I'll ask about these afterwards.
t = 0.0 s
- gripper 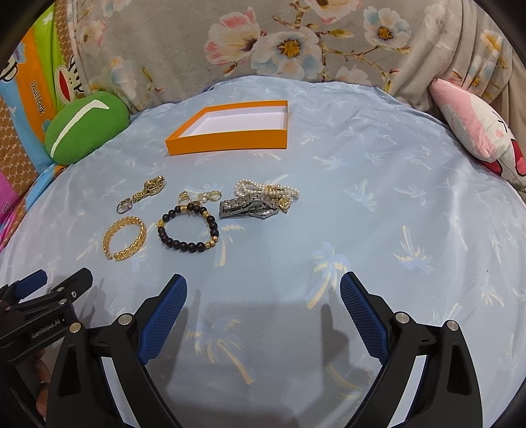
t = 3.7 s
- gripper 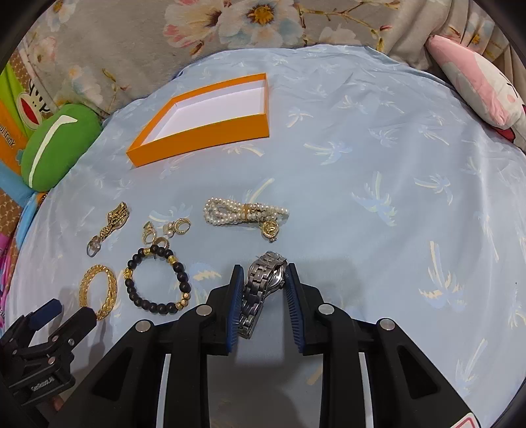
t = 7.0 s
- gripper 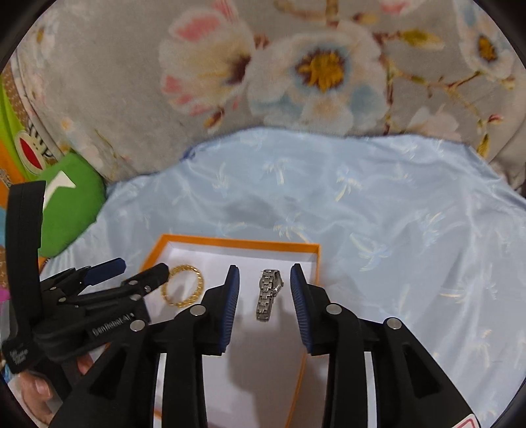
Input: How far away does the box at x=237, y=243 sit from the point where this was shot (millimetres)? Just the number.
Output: 224
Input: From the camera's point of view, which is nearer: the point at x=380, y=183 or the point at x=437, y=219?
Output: point at x=437, y=219
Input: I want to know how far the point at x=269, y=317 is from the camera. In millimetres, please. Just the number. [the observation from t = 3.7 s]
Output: 115
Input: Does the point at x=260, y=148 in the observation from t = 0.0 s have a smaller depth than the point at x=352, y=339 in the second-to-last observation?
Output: no
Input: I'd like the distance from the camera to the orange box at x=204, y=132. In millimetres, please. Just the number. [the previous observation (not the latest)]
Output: 220
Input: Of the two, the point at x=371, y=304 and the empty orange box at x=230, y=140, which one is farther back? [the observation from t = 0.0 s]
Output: empty orange box at x=230, y=140
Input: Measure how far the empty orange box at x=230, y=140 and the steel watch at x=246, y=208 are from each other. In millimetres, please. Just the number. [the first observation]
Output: 156
